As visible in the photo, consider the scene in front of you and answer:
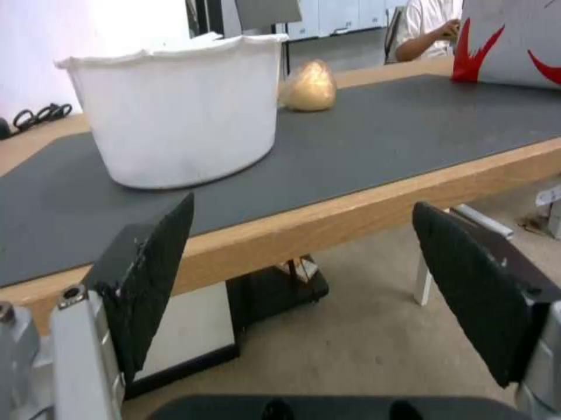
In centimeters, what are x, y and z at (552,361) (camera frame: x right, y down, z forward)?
(6.9, 2.9, 7.1)

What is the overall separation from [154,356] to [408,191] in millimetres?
1054

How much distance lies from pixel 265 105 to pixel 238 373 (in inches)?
37.85

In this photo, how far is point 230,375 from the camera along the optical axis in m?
1.074

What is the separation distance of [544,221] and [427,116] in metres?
1.724

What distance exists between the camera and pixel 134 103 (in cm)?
23.9

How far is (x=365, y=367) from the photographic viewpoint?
3.476ft

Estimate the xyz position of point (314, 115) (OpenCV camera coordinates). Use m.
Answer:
(0.059, -0.120, 0.473)

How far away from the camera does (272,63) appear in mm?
294

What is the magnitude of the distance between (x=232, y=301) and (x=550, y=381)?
1113mm

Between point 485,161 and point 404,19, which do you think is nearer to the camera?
point 485,161

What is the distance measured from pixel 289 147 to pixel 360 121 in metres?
0.132

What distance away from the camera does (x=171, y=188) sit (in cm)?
28.4

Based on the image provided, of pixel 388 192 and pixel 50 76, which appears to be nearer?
pixel 388 192

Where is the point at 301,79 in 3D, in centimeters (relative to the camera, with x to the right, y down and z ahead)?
(3.7, -16.6, 47.1)

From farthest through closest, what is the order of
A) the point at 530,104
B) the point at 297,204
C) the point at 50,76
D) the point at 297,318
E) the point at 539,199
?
the point at 539,199
the point at 297,318
the point at 50,76
the point at 530,104
the point at 297,204

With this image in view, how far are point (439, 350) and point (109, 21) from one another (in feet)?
4.417

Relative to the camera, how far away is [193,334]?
105.9 cm

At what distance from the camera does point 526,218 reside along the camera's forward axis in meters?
1.614

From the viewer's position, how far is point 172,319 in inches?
40.00

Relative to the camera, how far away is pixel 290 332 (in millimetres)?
1196

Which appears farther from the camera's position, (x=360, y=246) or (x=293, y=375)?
(x=360, y=246)

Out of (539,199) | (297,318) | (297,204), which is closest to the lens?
(297,204)
